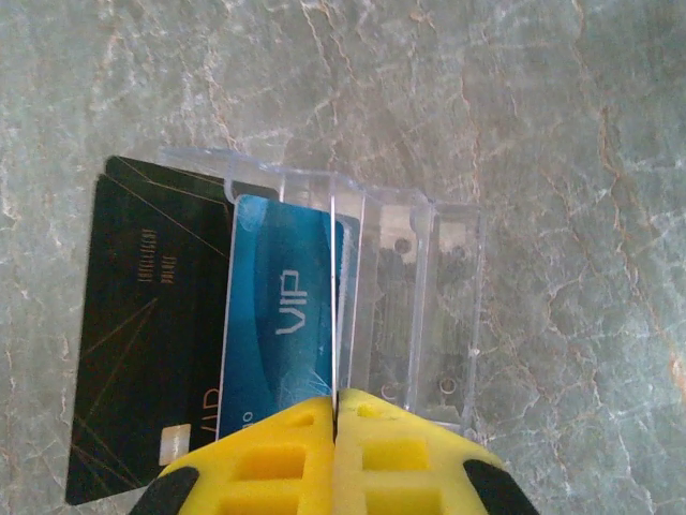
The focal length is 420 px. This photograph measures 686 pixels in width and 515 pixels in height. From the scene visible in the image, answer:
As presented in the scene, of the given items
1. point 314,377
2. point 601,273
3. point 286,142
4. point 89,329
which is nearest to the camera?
point 89,329

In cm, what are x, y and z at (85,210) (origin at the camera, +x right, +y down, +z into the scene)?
(-14.7, -2.8, 24.3)

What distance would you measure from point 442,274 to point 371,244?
1.43 inches

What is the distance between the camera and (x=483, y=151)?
19.6 centimetres

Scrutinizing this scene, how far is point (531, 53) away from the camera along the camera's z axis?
193mm

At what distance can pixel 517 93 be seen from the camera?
0.635 ft

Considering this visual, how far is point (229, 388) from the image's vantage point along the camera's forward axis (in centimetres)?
12.1

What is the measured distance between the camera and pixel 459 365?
0.637 feet

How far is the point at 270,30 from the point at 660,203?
20.4cm

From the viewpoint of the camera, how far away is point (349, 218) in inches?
6.05

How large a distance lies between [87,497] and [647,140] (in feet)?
0.790

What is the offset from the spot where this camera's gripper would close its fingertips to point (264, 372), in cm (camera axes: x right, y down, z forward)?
(-2.4, 0.0, 3.6)

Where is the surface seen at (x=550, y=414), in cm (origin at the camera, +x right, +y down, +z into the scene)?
(9.4, 6.9, 18.6)

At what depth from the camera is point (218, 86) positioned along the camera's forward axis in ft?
0.746

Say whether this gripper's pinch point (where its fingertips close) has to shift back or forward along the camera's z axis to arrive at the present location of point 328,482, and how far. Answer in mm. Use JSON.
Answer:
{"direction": "back", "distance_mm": 34}

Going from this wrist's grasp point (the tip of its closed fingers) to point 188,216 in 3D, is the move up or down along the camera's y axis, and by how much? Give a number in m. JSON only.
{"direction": "up", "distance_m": 0.047}

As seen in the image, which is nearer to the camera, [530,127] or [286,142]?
[530,127]

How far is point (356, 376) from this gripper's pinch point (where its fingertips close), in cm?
10.8

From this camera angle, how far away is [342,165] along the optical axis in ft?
0.691

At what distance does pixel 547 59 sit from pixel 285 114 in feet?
0.416

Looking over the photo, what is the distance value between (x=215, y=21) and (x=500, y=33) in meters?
0.149

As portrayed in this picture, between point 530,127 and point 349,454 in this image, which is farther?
point 530,127

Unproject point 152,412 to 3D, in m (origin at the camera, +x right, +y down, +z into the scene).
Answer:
(-0.052, 0.043, 0.118)

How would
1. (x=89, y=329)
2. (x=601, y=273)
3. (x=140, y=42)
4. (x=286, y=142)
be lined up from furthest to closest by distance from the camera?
(x=140, y=42) > (x=286, y=142) > (x=601, y=273) > (x=89, y=329)

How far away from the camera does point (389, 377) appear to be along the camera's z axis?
200mm

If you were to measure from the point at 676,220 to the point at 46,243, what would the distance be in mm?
325
